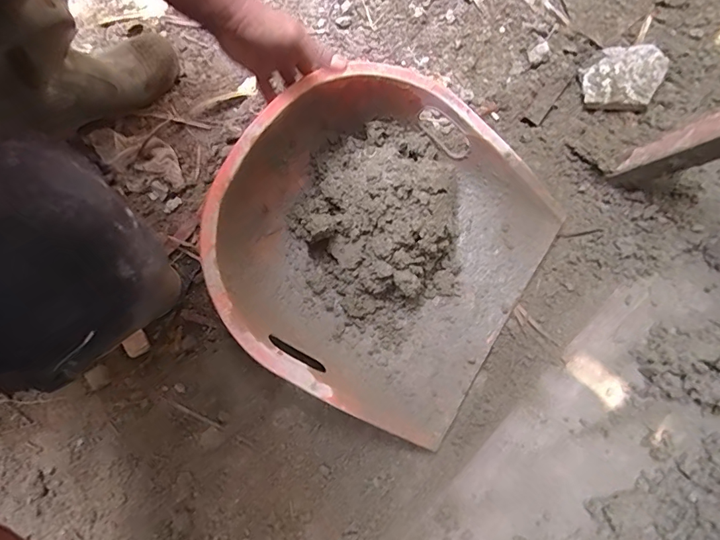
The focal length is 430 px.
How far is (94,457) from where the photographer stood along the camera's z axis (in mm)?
581

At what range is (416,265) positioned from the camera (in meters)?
0.576

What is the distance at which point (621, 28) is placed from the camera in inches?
29.09

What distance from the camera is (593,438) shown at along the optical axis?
1.834 feet

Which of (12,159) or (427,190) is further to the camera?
(427,190)

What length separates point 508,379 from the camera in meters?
0.590

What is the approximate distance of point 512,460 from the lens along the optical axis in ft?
1.827

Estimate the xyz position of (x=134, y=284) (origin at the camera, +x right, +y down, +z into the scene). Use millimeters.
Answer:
(-132, 8, 253)

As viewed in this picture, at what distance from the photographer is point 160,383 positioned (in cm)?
58.8

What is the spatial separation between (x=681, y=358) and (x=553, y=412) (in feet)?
0.584

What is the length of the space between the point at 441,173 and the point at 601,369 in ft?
1.118

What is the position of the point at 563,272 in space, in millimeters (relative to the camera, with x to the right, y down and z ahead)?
(297, 4, 632)

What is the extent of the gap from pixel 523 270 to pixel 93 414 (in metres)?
0.631

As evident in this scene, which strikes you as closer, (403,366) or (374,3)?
(403,366)

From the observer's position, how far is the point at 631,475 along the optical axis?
0.545 m

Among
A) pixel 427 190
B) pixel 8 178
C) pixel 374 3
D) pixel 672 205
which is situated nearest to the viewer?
pixel 8 178

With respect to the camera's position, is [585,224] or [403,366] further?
[585,224]

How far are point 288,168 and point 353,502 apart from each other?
1.506 ft

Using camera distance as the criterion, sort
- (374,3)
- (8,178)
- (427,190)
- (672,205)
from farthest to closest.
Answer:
(374,3)
(672,205)
(427,190)
(8,178)

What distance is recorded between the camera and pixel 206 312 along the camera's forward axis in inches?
24.30

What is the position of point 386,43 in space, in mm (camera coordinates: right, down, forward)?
(46, -388, 741)

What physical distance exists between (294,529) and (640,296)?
56.6 cm

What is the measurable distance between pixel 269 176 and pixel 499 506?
52.6cm
